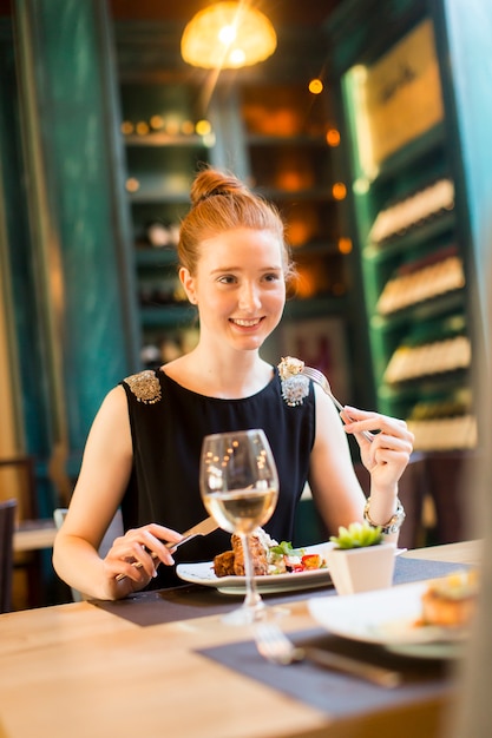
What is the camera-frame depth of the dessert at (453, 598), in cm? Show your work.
Opposite edges: (422, 598), (476, 598)
Physical span across the view ≈ 5.0 cm
Span in the image = 476 − 422 = 54 px
Focal length ≈ 930 px
Distance from the camera = focal length × physical span / span in the image = 930 × 5.0 / 54 = 86.1 cm
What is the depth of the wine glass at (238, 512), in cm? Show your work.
Opposite edges: (232, 432), (256, 622)
Physical span across the view ≈ 23.1 cm
Span in the image = √((256 − 232)² + (622 − 432)²) = 192 px
Distance from the camera = focal length × physical span / span in the image = 930 × 23.1 / 192 = 111.9 cm
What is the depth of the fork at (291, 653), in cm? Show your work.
Opposite edges: (253, 628), (397, 687)
Physical span across the view ≈ 14.9 cm
Span in the image = √((397 − 253)² + (687 − 628)²) = 156 px
Distance from the camera = focal length × physical span / span in the image = 930 × 14.9 / 156 = 88.8 cm
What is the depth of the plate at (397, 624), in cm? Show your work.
Opposite edges: (323, 628), (465, 628)
Physical span across the view ≈ 14.4 cm
Span in the image = 465 − 323 = 142 px
Distance from the camera = focal length × physical span / span in the image = 930 × 14.4 / 142 = 94.3 cm
